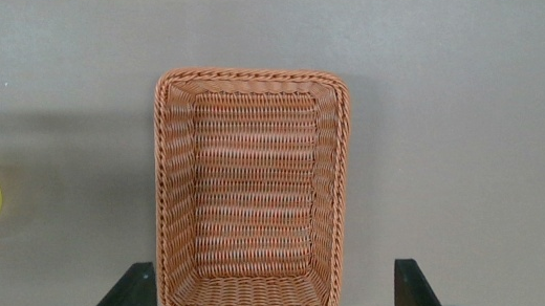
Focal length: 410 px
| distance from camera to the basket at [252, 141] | 22.5 inches |
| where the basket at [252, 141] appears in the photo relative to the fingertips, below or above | above |
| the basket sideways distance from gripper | left: 2.2 inches |
